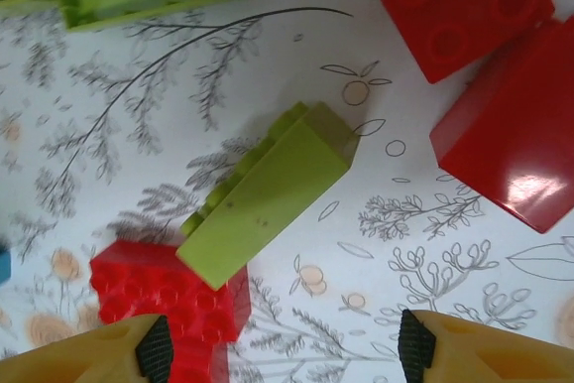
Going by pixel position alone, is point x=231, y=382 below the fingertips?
Yes
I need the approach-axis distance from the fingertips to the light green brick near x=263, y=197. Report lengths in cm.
About 3.1 centimetres
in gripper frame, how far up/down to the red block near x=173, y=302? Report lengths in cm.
Down 3.6 centimetres
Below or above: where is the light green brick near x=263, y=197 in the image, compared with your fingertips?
Above
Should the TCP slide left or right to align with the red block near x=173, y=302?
Left
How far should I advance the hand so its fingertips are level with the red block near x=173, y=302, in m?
About 0.049 metres
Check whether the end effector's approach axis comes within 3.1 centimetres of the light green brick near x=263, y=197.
Yes
